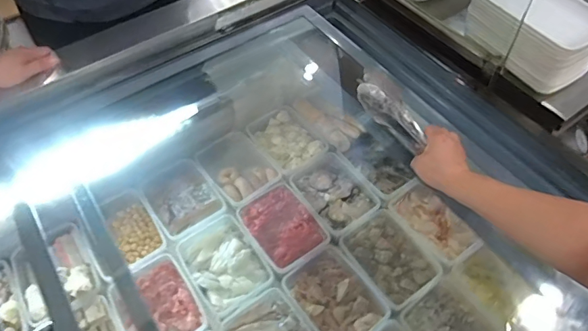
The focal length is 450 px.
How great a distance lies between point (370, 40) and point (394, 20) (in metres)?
0.07

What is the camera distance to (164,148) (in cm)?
100.6

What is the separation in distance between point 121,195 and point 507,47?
2.661 ft

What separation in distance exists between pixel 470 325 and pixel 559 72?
478 millimetres

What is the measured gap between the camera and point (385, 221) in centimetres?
93.1

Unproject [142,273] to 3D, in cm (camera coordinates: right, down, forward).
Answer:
(-29.2, 20.6, 89.6)

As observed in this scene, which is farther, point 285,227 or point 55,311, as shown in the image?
point 285,227

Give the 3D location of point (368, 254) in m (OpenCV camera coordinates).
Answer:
(0.150, 0.176, 0.897)

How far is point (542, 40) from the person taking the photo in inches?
28.23

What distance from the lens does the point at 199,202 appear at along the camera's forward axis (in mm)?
978

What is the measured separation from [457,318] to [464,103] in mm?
400

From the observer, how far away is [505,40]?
766mm

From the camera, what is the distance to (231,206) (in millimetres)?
945

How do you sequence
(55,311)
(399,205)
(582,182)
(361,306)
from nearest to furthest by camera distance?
(55,311) < (582,182) < (361,306) < (399,205)

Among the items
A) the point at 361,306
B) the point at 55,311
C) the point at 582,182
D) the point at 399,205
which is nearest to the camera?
the point at 55,311

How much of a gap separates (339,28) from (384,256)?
0.51 metres

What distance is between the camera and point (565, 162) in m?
0.73

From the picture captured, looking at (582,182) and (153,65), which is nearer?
(582,182)

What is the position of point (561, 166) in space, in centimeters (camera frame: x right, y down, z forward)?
(45.0, 0.2, 72.9)

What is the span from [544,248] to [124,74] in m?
0.78

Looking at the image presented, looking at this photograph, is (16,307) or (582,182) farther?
(16,307)

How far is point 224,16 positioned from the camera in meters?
0.92

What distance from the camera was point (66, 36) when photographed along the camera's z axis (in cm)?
93.8
